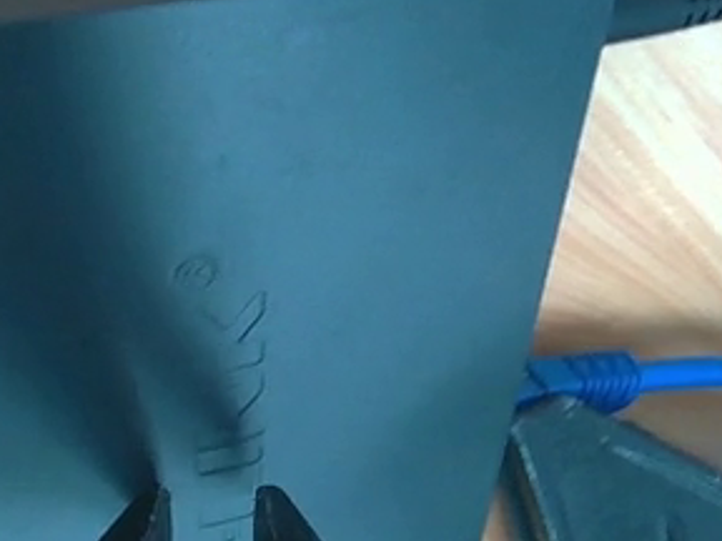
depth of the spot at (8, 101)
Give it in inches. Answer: I'd say 4.0 inches.
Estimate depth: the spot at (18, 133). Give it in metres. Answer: I'd say 0.103 metres.
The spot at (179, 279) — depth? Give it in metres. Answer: Roughly 0.122 metres.
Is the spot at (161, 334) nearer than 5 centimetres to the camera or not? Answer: No
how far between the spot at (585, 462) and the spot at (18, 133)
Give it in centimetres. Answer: Approximately 11.9 centimetres.
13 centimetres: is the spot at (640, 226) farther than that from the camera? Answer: Yes
